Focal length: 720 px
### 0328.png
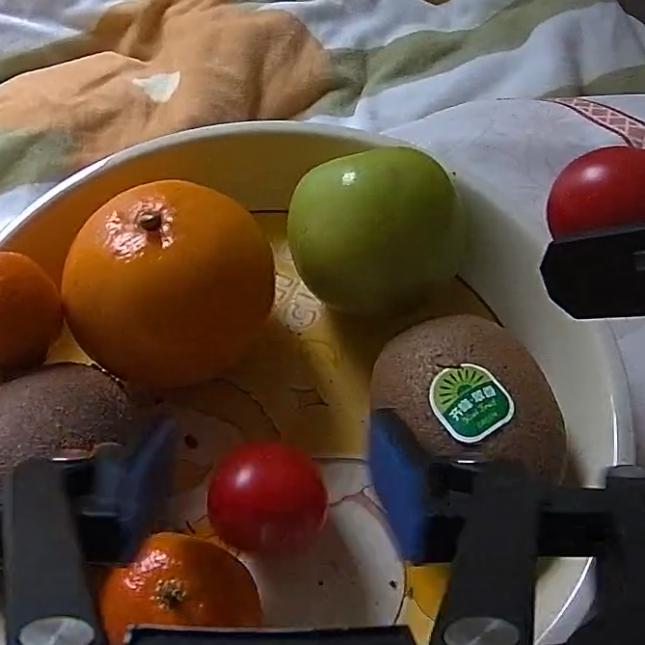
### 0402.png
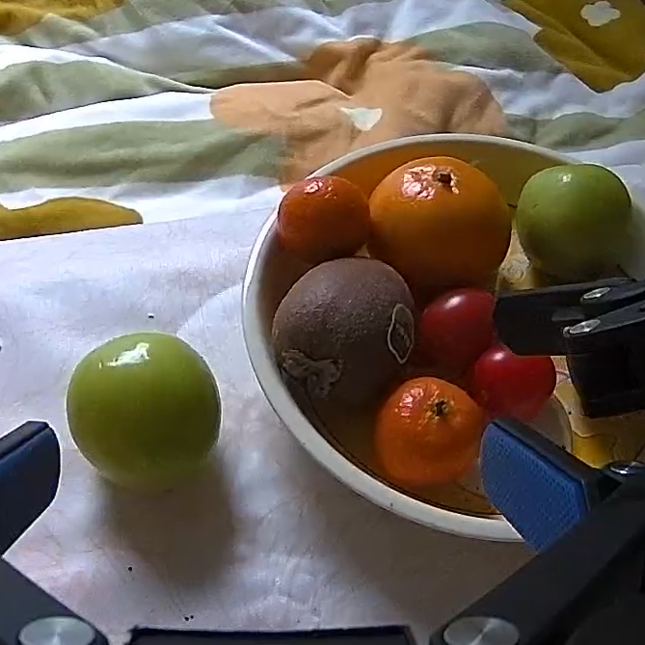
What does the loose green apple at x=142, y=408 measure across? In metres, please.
0.054 m.

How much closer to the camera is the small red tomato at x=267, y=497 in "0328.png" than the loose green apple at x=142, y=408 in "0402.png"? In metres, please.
0.065 m.

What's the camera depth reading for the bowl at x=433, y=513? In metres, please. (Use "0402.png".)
0.215 m.

